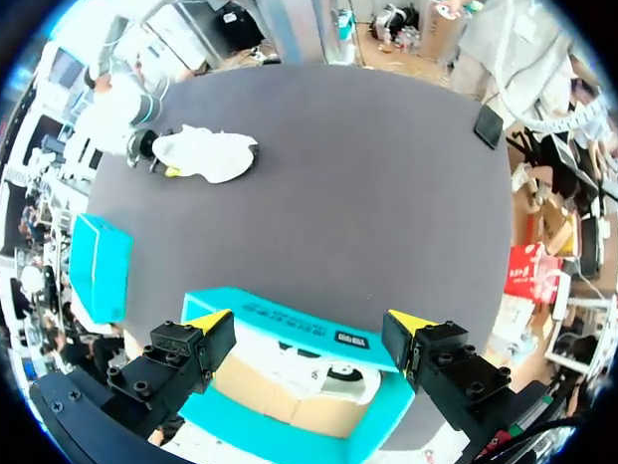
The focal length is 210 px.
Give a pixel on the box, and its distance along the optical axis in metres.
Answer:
(243, 309), 0.308 metres

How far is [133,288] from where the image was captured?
0.468 m

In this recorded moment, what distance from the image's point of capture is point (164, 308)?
436 mm

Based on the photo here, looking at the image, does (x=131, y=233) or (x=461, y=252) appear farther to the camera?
(x=131, y=233)

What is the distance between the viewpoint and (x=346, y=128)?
1.391 feet

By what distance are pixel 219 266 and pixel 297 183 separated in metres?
0.242

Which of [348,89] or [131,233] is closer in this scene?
[348,89]

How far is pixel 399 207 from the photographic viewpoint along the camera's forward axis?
0.381 m

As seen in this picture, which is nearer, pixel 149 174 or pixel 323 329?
pixel 323 329

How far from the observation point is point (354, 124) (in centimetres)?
42.2

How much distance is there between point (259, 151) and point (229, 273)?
27.9 centimetres

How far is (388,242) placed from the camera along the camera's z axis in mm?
375

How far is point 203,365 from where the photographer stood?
2.65 inches

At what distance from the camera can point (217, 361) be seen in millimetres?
80

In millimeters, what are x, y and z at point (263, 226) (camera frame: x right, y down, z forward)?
(-93, -11, 421)

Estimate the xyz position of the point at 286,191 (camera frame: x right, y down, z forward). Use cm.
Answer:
(-4.7, -8.2, 42.4)

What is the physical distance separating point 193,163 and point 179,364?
0.451 meters

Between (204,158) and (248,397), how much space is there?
0.543 m

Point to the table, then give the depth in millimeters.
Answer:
(321,189), 412 millimeters
